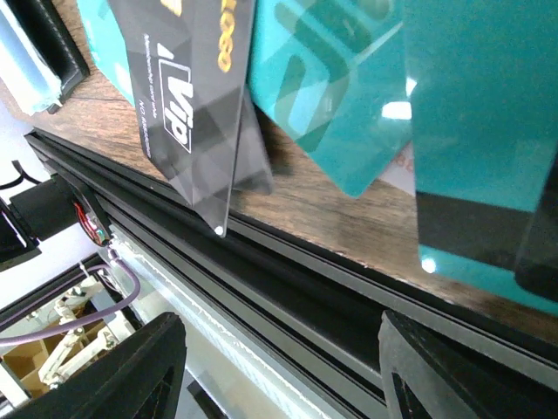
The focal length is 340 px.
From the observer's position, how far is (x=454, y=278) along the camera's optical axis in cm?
6.4

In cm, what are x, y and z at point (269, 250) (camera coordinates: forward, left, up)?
(16.8, 0.4, -2.0)

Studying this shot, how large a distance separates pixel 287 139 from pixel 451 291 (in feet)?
0.161

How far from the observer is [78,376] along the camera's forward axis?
0.060 meters

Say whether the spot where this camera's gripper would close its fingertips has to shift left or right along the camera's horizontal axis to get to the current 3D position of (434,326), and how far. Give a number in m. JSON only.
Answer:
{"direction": "right", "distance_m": 0.046}

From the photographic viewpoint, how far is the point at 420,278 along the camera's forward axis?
74mm

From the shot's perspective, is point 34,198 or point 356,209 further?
point 34,198

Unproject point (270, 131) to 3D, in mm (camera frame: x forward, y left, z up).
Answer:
(86, 2, 20)

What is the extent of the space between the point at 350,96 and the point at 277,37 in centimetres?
1.9

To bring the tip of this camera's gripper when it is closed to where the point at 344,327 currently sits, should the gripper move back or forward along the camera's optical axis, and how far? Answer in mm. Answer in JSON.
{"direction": "forward", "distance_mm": 27}

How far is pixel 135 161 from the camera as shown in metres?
0.188

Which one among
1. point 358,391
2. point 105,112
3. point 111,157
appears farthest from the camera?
point 111,157

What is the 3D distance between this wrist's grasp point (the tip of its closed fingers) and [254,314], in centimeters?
7.8

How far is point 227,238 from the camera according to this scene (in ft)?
0.618

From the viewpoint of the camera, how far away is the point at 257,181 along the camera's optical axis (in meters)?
0.098

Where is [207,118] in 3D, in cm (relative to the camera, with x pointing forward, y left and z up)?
(9.8, 2.0, 2.6)

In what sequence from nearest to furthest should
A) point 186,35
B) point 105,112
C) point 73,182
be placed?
1. point 186,35
2. point 105,112
3. point 73,182

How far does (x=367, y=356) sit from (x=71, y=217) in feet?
1.379

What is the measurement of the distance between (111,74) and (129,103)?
0.56 inches

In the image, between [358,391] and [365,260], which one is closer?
[365,260]

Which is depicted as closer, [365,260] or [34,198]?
[365,260]

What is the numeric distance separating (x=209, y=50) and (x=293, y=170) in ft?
0.115

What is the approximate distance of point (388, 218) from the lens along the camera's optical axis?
0.235 ft

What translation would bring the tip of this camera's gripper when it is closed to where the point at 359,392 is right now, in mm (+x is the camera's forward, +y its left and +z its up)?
(32, -29, -35)

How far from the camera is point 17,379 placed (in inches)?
29.88

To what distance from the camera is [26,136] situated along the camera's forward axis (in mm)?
597
